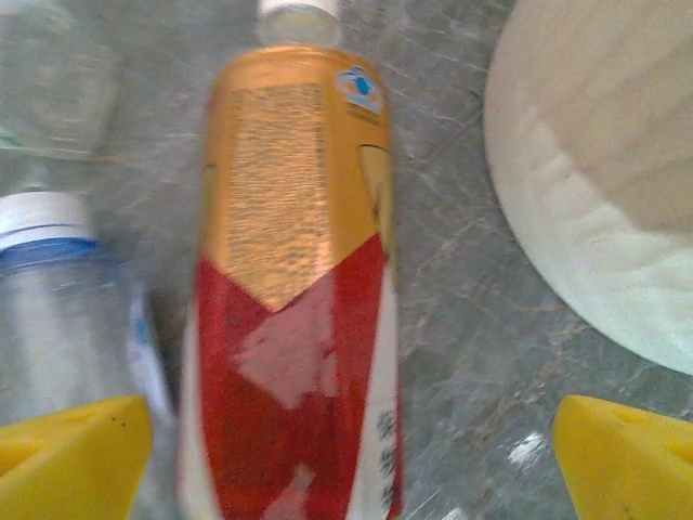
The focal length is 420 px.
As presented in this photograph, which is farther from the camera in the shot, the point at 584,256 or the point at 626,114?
the point at 584,256

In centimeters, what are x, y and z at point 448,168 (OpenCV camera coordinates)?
(4.3, -3.9, 18.7)

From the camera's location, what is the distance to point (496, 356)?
0.175m

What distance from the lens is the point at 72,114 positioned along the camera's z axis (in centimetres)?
18.8

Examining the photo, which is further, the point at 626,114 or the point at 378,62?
the point at 378,62

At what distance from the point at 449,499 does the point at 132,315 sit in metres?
0.148

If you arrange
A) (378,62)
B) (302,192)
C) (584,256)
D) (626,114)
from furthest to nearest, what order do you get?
(378,62)
(584,256)
(302,192)
(626,114)

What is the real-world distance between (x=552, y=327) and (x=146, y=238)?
0.176m

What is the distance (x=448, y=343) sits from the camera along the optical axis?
0.574 ft

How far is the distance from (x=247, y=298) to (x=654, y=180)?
0.332 feet

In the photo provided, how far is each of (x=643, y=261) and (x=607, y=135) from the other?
0.036 metres

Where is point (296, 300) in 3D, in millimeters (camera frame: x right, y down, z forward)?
(-15, 12, 113)

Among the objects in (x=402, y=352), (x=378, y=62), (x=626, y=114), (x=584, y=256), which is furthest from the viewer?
(x=378, y=62)

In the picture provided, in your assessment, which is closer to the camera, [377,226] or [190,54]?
[377,226]

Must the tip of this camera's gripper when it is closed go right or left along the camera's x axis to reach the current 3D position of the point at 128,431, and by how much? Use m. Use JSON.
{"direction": "left", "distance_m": 0.045}

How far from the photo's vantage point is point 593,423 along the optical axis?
3.14 inches

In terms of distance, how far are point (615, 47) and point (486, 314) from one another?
0.111 m

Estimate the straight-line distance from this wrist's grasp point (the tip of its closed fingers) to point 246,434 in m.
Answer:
0.032

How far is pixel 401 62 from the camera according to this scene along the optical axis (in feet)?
0.641

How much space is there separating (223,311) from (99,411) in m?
0.038

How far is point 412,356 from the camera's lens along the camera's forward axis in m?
0.174

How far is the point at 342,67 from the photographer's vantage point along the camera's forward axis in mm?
129

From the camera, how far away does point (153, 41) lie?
19.4 cm

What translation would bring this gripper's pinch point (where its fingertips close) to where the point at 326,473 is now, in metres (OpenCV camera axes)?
(-0.007, 0.019, 0.013)

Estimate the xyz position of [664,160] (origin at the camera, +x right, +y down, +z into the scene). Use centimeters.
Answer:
(6.6, -2.0, 8.8)

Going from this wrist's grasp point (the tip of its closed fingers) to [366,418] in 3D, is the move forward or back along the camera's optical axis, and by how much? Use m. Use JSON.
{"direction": "forward", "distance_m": 0.018}

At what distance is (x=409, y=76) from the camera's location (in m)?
0.194
